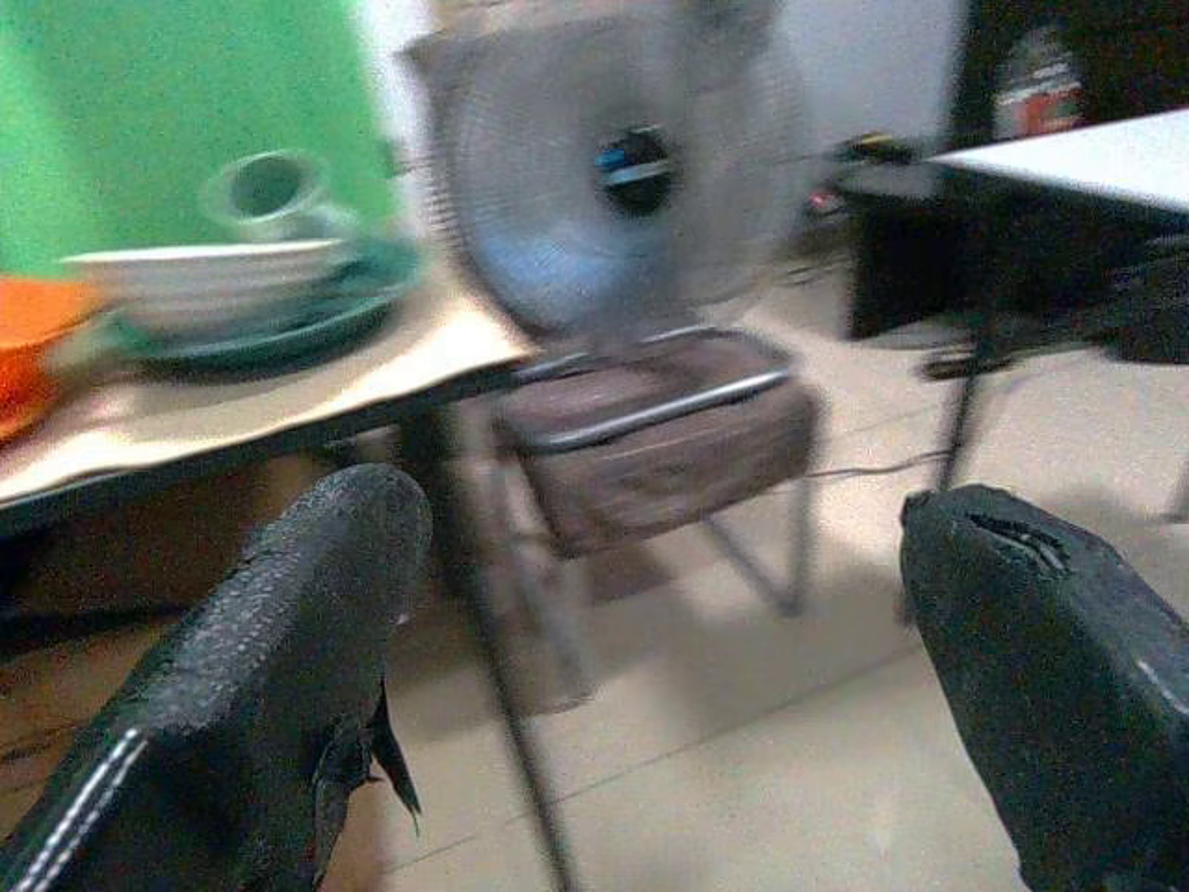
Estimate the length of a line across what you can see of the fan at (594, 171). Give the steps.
True size ≈ 40.4 cm
Edges: (439, 171), (801, 171)
Size in the image = 801 - 439 = 362 px
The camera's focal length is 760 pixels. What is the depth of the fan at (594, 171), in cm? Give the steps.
Depth = focal length × true size / size in the image = 760 × 40.4 / 362 = 84.8 cm
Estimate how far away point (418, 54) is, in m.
1.001
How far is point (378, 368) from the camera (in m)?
0.458
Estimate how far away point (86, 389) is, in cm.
48.9
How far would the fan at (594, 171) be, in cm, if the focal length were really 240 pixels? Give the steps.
Depth = focal length × true size / size in the image = 240 × 40.4 / 362 = 26.8 cm
